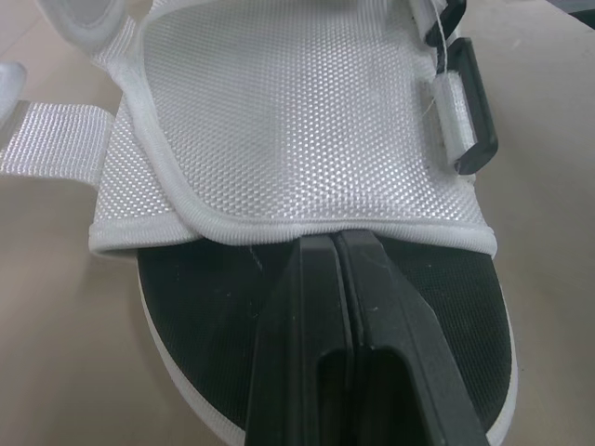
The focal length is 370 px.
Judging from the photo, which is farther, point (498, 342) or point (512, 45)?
point (512, 45)

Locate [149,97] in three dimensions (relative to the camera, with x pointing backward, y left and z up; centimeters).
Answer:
(-12.0, 4.9, 4.2)

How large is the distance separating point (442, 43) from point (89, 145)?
0.12 metres

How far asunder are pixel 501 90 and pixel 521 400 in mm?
118

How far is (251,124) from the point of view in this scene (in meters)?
0.11

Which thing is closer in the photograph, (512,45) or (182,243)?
(182,243)

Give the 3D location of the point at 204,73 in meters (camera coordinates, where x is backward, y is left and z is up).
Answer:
(-0.120, 0.031, 0.050)

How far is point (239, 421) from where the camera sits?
7.8cm

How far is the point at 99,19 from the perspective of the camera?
0.12m

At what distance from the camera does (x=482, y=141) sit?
9.6cm

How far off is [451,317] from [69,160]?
122 mm

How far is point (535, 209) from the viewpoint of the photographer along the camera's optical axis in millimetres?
107

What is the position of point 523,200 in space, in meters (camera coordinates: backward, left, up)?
(-0.108, -0.067, 0.007)

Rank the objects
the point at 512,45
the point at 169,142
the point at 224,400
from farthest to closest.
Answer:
the point at 512,45
the point at 169,142
the point at 224,400

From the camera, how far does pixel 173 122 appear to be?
0.371 ft

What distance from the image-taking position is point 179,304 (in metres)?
0.09

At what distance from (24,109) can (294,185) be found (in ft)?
0.31

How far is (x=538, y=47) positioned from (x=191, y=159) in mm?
174

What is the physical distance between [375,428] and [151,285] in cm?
6.7

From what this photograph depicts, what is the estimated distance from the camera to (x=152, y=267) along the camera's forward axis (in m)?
0.10

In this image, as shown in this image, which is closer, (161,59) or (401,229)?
(401,229)

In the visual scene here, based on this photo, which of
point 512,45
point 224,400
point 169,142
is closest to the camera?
point 224,400

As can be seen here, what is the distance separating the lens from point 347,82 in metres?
0.11
